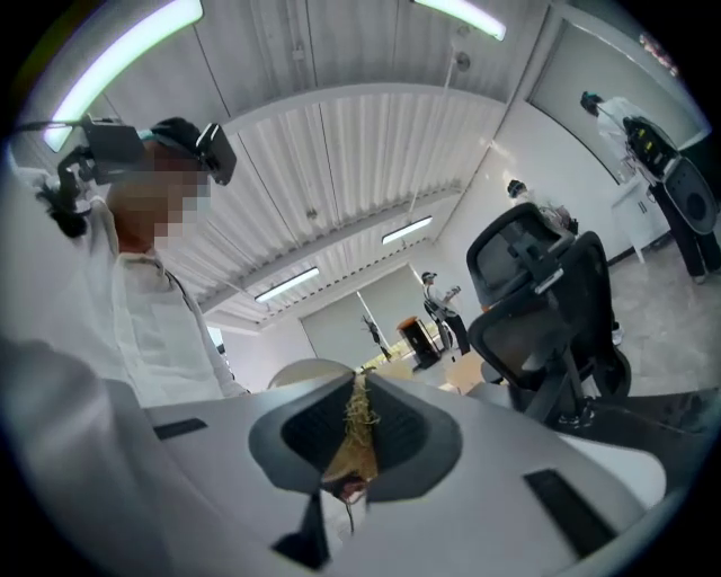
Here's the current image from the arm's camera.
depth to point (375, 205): 105 in
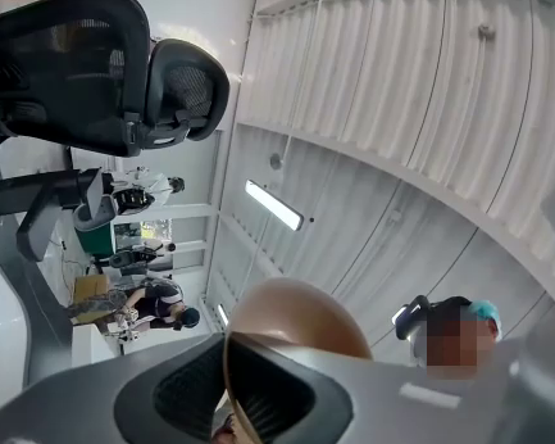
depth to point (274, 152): 112 in
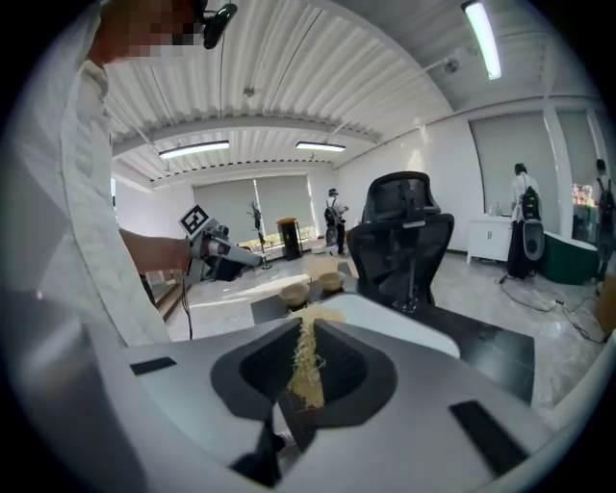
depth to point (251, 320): 65 in
